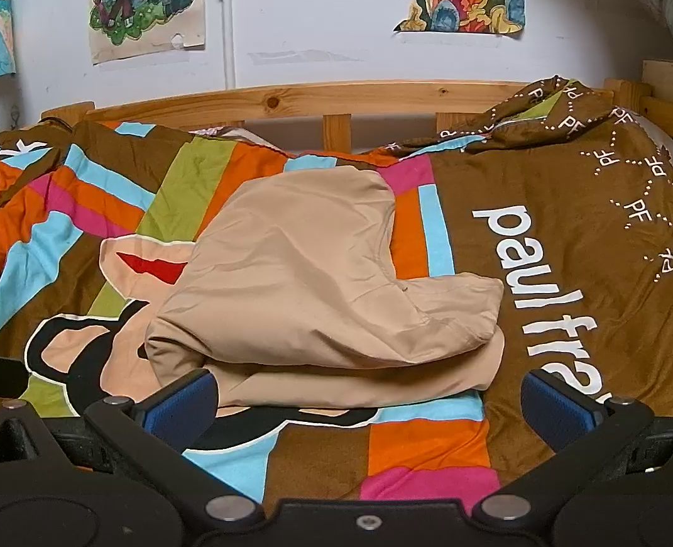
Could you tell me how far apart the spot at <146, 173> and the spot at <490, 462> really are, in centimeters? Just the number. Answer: 56.4
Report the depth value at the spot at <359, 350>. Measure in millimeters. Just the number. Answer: 296
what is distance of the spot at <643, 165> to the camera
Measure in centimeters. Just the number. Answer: 47.5
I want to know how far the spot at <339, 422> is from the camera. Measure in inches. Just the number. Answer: 12.7
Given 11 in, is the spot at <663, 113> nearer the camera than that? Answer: No
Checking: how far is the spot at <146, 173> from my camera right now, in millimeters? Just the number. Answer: 614
